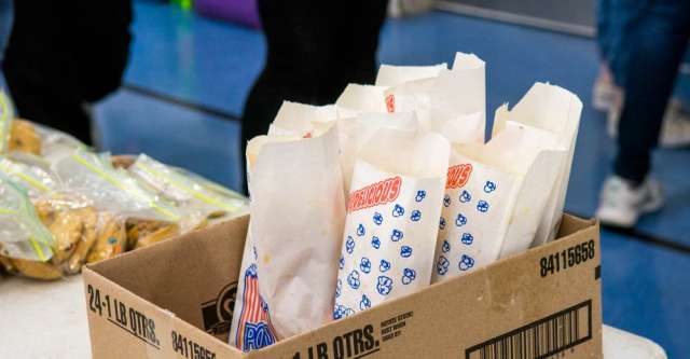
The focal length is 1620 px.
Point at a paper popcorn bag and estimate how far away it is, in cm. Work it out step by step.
Position in the image: (290, 239)
Edges: (271, 343), (307, 138)
Span in the image = sqrt((307 - 271)**2 + (343 - 138)**2) = 208 px
True span ~ 21.3 cm
Distance = focal length * true span / span in the image = 1620 * 21.3 / 208 = 165.9 cm
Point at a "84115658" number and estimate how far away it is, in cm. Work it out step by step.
Position in the image: (567, 258)
Edges: (540, 271), (593, 247)
Span in the image = sqrt((593 - 540)**2 + (271 - 247)**2) = 58 px
True span ~ 6.0 cm
Distance = focal length * true span / span in the image = 1620 * 6.0 / 58 = 167.6 cm
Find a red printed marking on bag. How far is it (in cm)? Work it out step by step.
Position in the image: (374, 194)
Edges: (347, 205), (401, 183)
Span in the image = sqrt((401 - 347)**2 + (205 - 183)**2) = 58 px
True span ~ 5.8 cm
Distance = focal length * true span / span in the image = 1620 * 5.8 / 58 = 162.0 cm
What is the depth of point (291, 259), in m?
1.662
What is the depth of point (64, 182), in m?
2.204
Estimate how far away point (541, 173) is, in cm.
163.5
